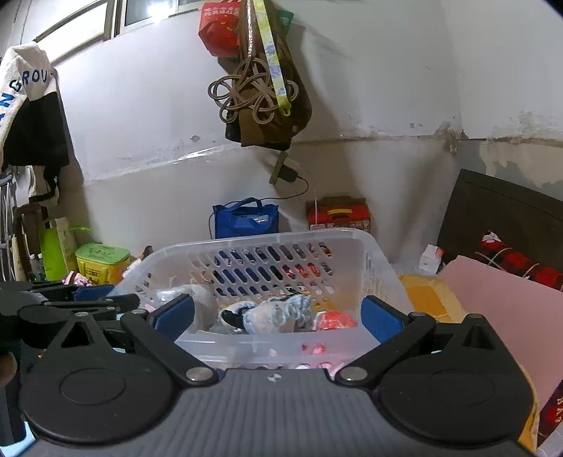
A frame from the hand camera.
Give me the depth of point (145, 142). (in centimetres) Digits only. 97.0
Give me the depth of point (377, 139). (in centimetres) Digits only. 98.3
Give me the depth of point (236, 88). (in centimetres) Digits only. 72.7
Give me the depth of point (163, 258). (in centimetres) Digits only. 33.3
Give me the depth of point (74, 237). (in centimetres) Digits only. 103.8
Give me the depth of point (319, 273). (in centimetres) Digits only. 33.2
